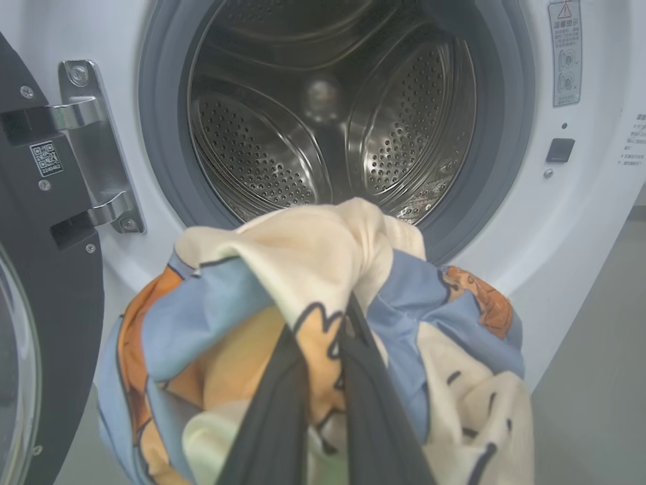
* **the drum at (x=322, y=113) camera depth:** 64 centimetres
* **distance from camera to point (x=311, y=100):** 63 centimetres
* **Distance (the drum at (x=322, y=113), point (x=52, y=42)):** 45 centimetres
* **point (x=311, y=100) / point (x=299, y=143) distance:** 8 centimetres
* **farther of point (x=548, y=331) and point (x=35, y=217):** point (x=548, y=331)
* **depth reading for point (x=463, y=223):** 34 centimetres
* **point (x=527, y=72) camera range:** 27 centimetres
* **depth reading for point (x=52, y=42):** 24 centimetres
